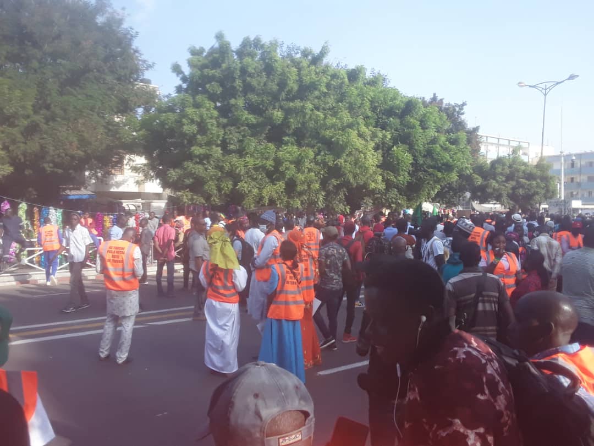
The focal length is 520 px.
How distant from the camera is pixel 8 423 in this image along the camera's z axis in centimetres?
188

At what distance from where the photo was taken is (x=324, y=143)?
20.3m

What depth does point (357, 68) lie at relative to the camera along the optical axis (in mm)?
23094

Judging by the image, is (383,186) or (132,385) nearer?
(132,385)

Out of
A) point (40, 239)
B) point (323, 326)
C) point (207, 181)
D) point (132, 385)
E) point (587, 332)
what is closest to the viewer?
point (587, 332)

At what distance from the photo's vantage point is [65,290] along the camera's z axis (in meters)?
12.9

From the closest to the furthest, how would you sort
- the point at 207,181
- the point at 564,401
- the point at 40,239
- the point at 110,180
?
the point at 564,401 → the point at 40,239 → the point at 207,181 → the point at 110,180

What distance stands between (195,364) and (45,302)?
19.9ft

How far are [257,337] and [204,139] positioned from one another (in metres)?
11.9

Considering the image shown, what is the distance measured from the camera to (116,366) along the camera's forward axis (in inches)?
263

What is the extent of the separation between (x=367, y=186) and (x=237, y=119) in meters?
6.22

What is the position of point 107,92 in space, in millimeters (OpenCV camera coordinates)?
(-8914, -6119, 24234)

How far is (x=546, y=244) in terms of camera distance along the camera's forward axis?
7816mm

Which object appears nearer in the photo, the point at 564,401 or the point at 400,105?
the point at 564,401

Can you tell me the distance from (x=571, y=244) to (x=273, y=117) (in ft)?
40.4

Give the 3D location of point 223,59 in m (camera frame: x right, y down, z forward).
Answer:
(-2.94, -6.48, 20.47)

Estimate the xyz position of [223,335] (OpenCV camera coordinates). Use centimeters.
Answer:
(-92, 141, 644)

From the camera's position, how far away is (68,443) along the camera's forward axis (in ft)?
14.8

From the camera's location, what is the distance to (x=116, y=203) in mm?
25906

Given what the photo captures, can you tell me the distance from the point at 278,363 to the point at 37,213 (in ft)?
42.0

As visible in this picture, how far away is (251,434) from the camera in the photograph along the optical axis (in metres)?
1.55

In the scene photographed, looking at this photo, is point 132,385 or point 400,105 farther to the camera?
point 400,105

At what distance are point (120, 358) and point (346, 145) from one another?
14.3 meters
